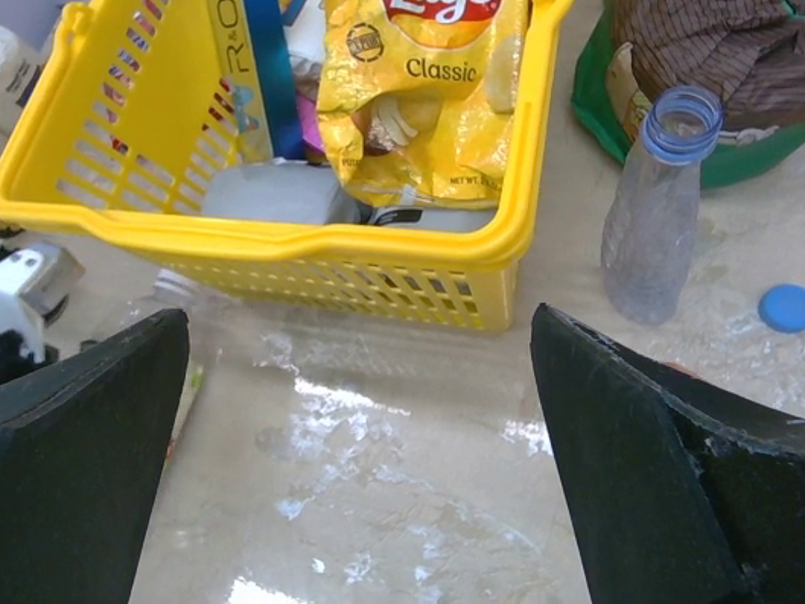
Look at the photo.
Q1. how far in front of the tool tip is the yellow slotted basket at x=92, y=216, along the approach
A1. Around 134 millimetres to go.

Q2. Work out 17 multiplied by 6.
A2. 102

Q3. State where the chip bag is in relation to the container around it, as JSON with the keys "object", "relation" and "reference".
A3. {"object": "chip bag", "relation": "in", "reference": "yellow basket"}

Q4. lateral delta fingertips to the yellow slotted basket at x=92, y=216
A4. Approximately 143 millimetres to the left.

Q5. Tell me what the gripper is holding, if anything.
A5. Nothing, it's empty

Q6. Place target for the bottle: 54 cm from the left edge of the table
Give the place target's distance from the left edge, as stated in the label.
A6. The stated place target is 54 cm from the left edge of the table.

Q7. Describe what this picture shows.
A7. Two dark gripper fingers are open above a shiny, light-coloured surface with a yellow slotted basket holding a bag of Lay's Classic chips and other items, next to an open clear plastic bottle and a blue cap.

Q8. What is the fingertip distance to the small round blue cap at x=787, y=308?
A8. Something like 386 millimetres.

